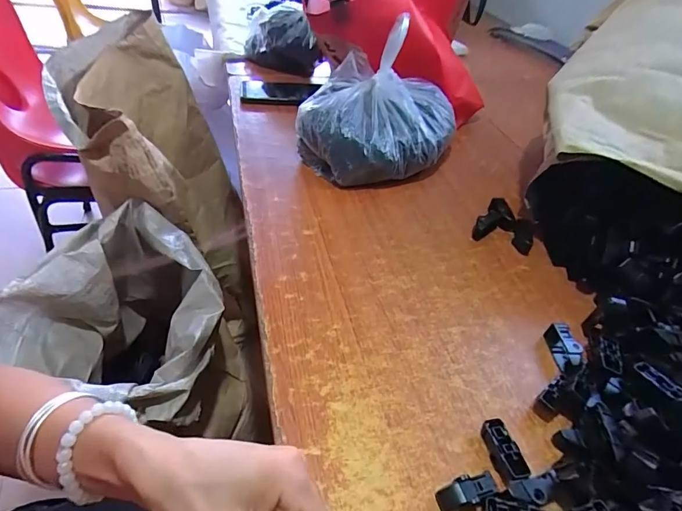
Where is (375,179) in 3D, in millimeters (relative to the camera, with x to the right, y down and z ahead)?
(49, -108, 567)

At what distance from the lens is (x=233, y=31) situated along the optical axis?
0.968 meters

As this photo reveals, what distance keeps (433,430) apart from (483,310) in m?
0.154

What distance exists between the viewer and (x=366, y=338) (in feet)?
1.291

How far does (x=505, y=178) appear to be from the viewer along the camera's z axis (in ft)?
2.035

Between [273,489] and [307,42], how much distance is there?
79.8 centimetres

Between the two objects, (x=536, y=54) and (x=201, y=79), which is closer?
(x=201, y=79)

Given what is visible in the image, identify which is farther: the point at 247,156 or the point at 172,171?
the point at 172,171

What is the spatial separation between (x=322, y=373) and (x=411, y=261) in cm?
18.8

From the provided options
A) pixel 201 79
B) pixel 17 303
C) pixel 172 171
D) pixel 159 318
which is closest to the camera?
pixel 17 303

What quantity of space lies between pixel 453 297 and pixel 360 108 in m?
0.294

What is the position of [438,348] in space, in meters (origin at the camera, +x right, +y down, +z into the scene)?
(0.097, 0.092, 0.394)

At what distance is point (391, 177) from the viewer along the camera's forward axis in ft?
1.877

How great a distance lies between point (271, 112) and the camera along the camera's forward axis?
71.0 centimetres

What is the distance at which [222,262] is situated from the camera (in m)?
0.840

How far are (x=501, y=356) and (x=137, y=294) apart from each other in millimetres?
640

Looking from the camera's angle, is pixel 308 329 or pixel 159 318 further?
pixel 159 318

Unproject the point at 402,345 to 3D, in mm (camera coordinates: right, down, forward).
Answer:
(61, 89, 392)

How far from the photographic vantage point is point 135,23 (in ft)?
2.525

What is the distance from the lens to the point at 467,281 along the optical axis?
468 millimetres

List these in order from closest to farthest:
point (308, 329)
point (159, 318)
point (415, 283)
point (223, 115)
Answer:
point (308, 329)
point (415, 283)
point (159, 318)
point (223, 115)

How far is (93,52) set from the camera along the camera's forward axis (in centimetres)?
73.7

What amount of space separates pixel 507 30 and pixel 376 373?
1.152 metres
